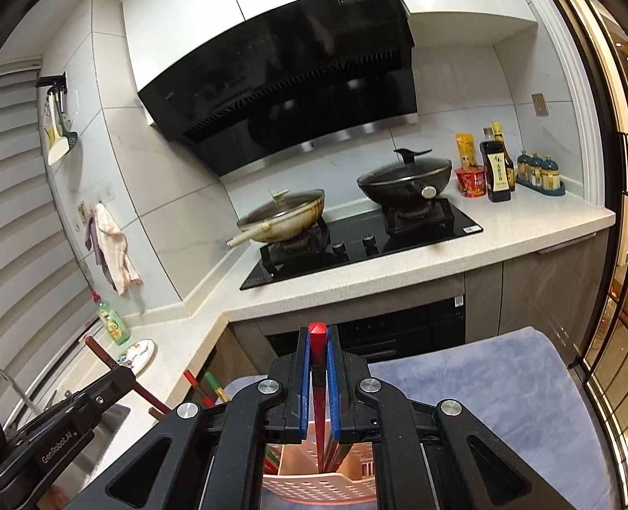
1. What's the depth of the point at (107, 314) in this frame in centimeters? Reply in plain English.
The depth is 71.8cm.
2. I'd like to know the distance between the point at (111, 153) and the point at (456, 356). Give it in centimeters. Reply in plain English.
Roughly 100.6cm in a straight line.
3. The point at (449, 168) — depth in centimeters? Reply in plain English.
68.4cm or so.
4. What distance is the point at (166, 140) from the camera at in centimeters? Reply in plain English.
Somewhere near 81.5cm.
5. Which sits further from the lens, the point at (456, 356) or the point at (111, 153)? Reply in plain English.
The point at (111, 153) sits farther back.
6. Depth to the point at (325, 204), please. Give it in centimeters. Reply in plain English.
About 115.7cm.
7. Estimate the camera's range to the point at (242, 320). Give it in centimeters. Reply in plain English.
72.2cm from the camera.
